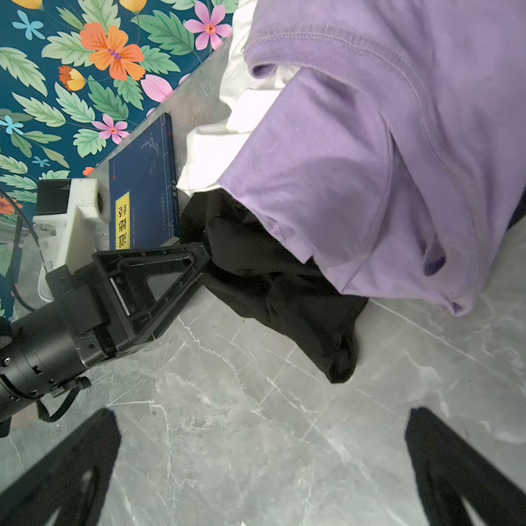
### In this image, how far are the gripper's fingertips from the blue book at (143, 191)?
roughly 36.5 cm

### Which way, and how far, should the hand shift sideways to be centered on the black cloth at (275, 282)?
right 1.3 cm

### How far in front of the end effector tip, along its axis, is the black cloth at (275, 282)?
roughly 11.1 cm

